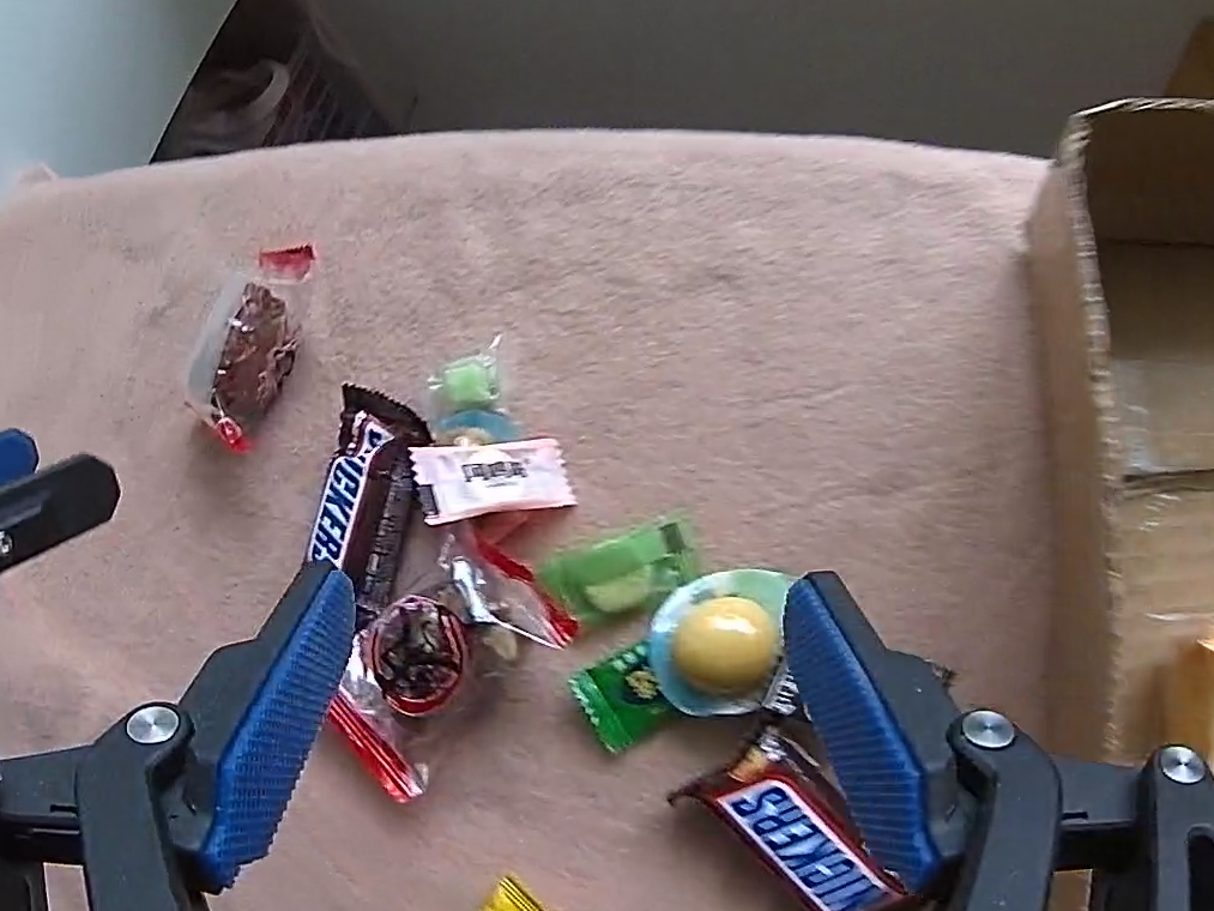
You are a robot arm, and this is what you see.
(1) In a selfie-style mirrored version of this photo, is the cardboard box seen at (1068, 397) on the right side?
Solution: No.
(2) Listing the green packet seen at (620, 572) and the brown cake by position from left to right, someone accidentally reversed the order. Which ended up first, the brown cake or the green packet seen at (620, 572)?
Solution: The green packet.
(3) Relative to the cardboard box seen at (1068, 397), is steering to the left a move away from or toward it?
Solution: Away from.
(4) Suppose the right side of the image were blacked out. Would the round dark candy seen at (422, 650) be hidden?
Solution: No.
